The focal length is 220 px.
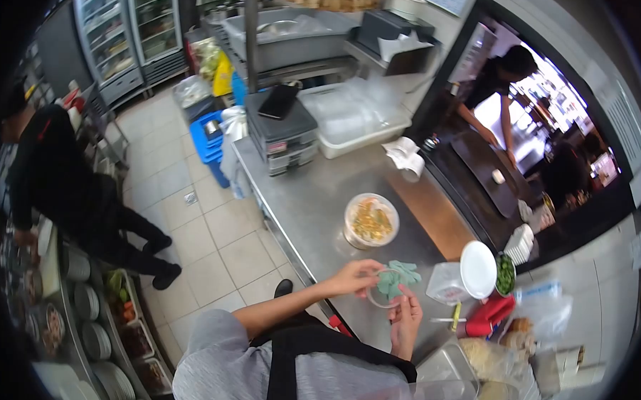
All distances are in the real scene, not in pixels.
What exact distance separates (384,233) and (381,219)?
0.134 feet

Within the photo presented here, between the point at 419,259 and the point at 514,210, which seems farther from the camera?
the point at 514,210

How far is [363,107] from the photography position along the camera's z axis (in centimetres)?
68.8

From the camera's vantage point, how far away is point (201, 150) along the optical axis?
115.9 cm

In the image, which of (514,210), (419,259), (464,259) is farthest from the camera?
(514,210)

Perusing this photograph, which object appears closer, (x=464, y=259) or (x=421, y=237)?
(x=464, y=259)

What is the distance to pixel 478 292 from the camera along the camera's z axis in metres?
0.401

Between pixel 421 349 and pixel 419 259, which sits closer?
pixel 421 349

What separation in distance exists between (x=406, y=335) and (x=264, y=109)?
65.9cm

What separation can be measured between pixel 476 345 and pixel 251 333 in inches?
24.72

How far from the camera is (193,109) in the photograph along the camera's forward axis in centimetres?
125.1

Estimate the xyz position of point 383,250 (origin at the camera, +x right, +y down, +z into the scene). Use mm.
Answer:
(192, 155, 636)

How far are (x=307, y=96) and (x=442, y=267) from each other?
2.343 ft

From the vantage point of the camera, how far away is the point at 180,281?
114.3 cm

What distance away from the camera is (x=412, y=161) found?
748 mm

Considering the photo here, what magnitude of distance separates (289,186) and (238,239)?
89.4 centimetres

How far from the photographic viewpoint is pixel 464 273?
1.427 ft

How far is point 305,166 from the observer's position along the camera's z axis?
72.7 cm

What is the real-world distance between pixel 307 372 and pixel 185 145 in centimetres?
198.5

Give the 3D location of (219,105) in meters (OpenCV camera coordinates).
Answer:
(-0.849, -0.794, 1.577)

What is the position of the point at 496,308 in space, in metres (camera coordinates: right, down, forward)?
(0.592, 0.369, 0.489)

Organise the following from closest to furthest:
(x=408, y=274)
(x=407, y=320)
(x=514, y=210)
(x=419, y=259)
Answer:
1. (x=407, y=320)
2. (x=408, y=274)
3. (x=419, y=259)
4. (x=514, y=210)

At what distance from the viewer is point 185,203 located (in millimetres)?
1441
